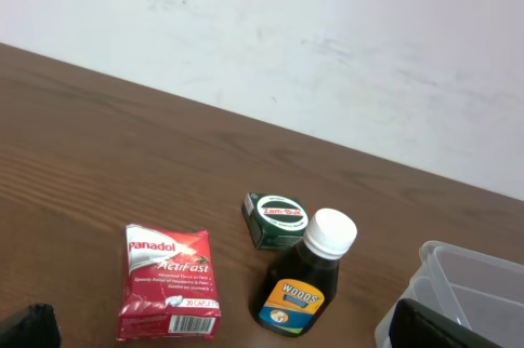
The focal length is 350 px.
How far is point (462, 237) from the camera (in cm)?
47.6
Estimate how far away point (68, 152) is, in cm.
40.8
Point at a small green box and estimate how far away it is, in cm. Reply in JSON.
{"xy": [276, 217], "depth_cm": 35.9}
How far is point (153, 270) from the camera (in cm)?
25.6
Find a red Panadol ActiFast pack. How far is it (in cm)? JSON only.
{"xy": [168, 283], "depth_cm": 25.0}
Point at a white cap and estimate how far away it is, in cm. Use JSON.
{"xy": [331, 232], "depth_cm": 22.3}
